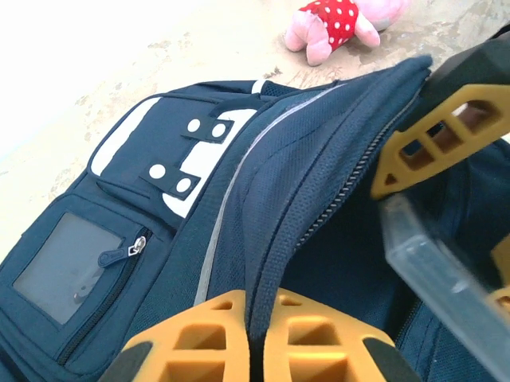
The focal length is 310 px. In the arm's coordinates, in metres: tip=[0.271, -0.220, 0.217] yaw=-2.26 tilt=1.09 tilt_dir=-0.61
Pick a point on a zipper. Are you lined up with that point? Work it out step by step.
Zipper: at (146, 232)
Going straight down, the gripper lands at: (258, 306)
Error right in the picture ≈ -0.116 m
Error up in the picture ≈ 0.100 m
Picture right, in the arm's axes = (cos(yaw), sin(yaw)) = (cos(-2.26), sin(-2.26)) = (-0.636, -0.772)
Picture up, in the arm's axes = (-sin(yaw), cos(yaw)) = (0.772, -0.636)
Move = error right × picture right + error up × picture up = -0.116 × (-0.636, -0.772) + 0.100 × (0.772, -0.636) = (0.151, 0.026) m
New position = tip + move = (0.271, -0.220) + (0.151, 0.026) = (0.422, -0.194) m
Distance to move = √(0.151² + 0.026²) = 0.153 m
Lined up (within 0.02 m)? 0.153 ≥ 0.02, so no
